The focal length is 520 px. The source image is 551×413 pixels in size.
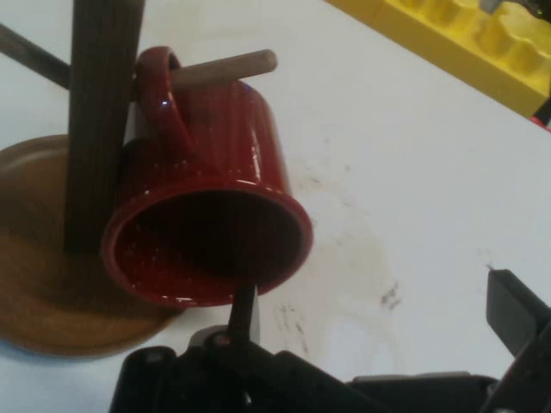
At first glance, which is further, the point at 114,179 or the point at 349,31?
the point at 349,31

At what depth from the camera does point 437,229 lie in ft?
1.43

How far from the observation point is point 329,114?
47.9 cm

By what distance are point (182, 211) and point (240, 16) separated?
10.89 inches

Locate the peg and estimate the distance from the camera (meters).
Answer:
(225,67), 0.220 meters

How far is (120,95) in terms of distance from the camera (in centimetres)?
21.1

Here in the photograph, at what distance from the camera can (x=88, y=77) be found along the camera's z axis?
201 millimetres

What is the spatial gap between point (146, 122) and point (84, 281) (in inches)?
4.57

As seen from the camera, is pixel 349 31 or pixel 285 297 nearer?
pixel 285 297

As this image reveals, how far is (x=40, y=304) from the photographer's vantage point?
281 mm

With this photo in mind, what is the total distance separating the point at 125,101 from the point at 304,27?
37.5cm

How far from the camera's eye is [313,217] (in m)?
0.40

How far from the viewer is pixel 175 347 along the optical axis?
30.7 centimetres

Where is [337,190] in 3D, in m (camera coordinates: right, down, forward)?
(0.050, -0.012, 0.426)

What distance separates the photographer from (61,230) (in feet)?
1.02

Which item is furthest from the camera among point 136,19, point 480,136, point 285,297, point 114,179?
point 480,136

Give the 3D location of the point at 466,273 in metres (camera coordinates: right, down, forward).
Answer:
(0.151, 0.054, 0.418)

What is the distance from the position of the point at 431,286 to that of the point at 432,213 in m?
0.07
